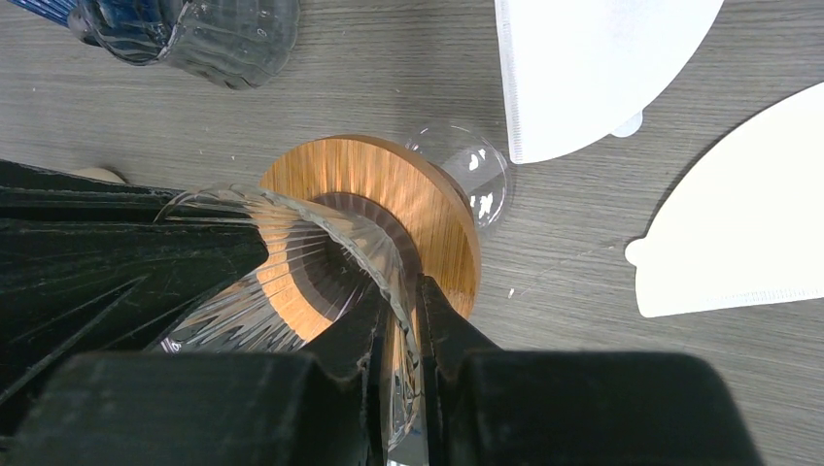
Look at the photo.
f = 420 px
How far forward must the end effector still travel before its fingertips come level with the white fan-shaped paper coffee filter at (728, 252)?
6.7 cm

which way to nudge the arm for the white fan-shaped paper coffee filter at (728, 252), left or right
Right

